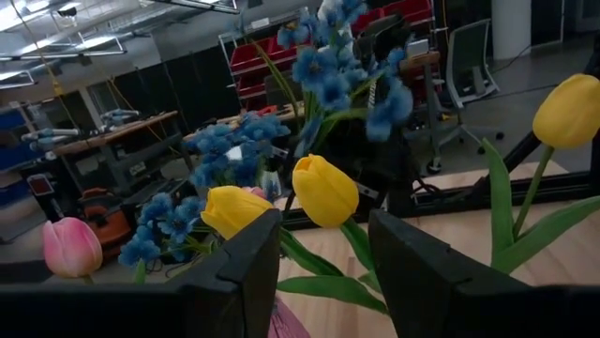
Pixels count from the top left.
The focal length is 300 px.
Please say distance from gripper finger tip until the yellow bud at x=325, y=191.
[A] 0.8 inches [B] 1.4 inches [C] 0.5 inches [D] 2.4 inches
D
